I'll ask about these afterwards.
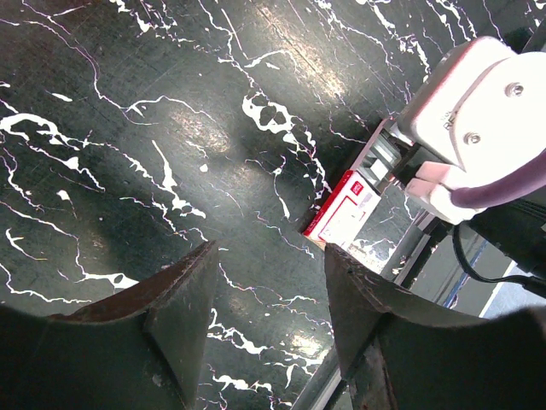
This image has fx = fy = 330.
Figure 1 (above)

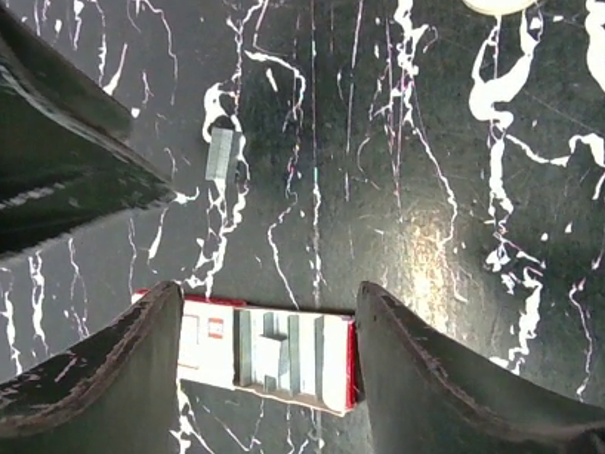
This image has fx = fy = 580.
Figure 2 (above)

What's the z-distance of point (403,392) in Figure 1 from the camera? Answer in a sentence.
Point (403,392) in Figure 1 is at a depth of 0.065 metres.
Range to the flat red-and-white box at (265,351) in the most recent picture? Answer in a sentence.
As far as I can tell, the flat red-and-white box at (265,351) in the most recent picture is 0.260 metres from the camera.
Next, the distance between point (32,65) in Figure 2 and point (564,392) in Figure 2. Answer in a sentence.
Point (32,65) in Figure 2 and point (564,392) in Figure 2 sit about 0.239 metres from each other.
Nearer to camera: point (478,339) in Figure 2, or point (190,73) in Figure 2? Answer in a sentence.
Looking at point (478,339) in Figure 2 and point (190,73) in Figure 2, the camera sits closer to point (478,339) in Figure 2.
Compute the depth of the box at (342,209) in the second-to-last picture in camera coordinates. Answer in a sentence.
Seen from the camera, the box at (342,209) in the second-to-last picture lies at a depth of 0.279 metres.
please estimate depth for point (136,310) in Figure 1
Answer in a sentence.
Point (136,310) in Figure 1 has a depth from the camera of 0.075 metres.
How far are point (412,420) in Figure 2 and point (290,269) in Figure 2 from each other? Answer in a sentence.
Taking depth into account, point (412,420) in Figure 2 and point (290,269) in Figure 2 are 0.171 metres apart.
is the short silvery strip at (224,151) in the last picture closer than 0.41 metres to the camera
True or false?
true
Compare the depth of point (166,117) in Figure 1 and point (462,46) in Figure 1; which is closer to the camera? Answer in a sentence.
Checking point (166,117) in Figure 1 against point (462,46) in Figure 1, the one with less depth is point (462,46) in Figure 1.
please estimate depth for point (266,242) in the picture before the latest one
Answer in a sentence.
The camera depth at point (266,242) in the picture before the latest one is 0.269 metres.
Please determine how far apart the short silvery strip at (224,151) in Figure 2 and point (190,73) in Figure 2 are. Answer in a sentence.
Between the short silvery strip at (224,151) in Figure 2 and point (190,73) in Figure 2, the distance is 0.046 metres.
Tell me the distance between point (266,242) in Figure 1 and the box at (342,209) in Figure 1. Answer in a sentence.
In the real scene, point (266,242) in Figure 1 and the box at (342,209) in Figure 1 are separated by 0.069 metres, point to point.
